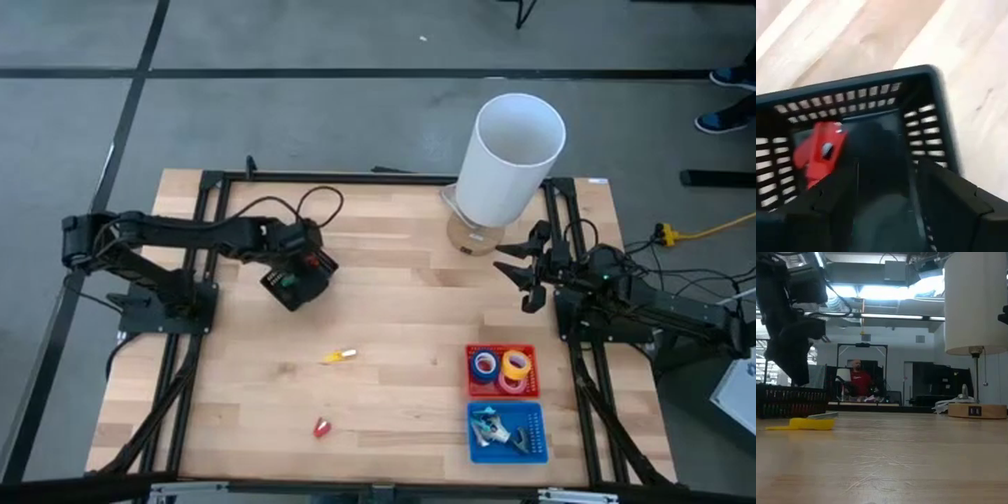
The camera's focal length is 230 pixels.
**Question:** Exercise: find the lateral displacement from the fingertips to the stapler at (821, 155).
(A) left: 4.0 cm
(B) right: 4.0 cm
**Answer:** A

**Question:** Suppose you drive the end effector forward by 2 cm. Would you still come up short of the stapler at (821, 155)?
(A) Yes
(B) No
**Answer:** A

